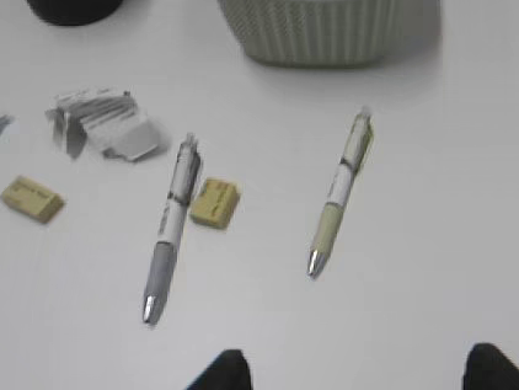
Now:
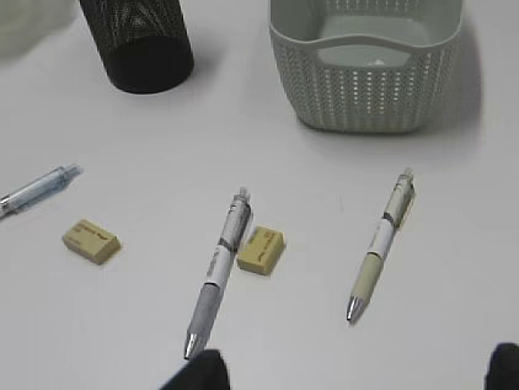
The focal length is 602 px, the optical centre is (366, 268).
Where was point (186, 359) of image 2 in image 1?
[147, 325]
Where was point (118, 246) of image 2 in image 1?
[61, 203]
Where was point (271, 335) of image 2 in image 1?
[231, 293]
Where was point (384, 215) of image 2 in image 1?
[341, 161]
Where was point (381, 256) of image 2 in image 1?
[341, 205]
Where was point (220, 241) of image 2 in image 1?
[170, 195]
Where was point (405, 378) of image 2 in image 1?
[369, 331]
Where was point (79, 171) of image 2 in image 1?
[9, 120]
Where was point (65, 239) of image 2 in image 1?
[4, 198]
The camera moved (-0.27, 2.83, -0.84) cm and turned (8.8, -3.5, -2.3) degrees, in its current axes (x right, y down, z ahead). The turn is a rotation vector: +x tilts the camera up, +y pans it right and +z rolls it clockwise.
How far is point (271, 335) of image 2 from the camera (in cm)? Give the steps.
In image 1: (231, 293)
Lens distortion: small
Corrected for the turn = (231, 293) rotated by (-8.8, 3.5, 2.3) degrees = (264, 381)
Shift in y = 381 - 335 = 46 px
Pixels from centre = 381 - 268 = 113 px
Depth = (focal length * move down - pixels from centre * move ahead) / shift = (602 * 2.83 - 113 * (-0.84)) / 46 = (1703.66 - (-94.92)) / 46 = 1798.58 / 46 = 39.1 cm
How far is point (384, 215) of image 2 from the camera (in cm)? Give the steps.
In image 1: (341, 161)
Lens distortion: small
Corrected for the turn = (341, 161) rotated by (-8.8, 3.5, 2.3) degrees = (380, 254)
Shift in y = 254 - 215 = 39 px
Pixels from centre = 254 - 268 = -14 px
Depth = (focal length * move down - pixels from centre * move ahead) / shift = (602 * 2.83 - (-14) * (-0.84)) / 39 = (1703.66 - 11.76) / 39 = 1691.9 / 39 = 43.4 cm
